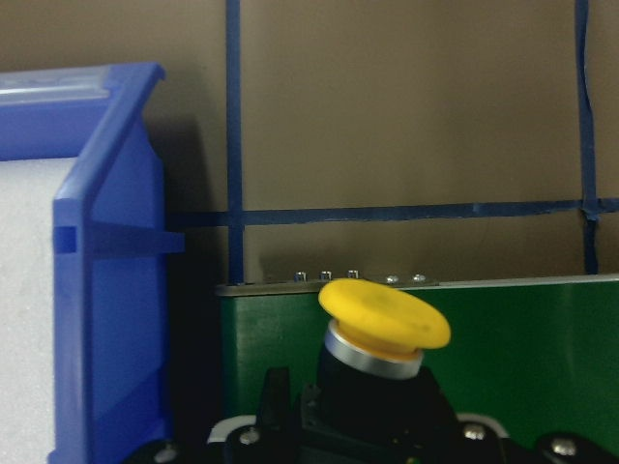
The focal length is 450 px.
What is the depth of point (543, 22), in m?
0.311
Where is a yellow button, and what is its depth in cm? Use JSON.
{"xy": [383, 319], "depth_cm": 12.7}
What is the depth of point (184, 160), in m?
0.305
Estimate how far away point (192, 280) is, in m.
0.301
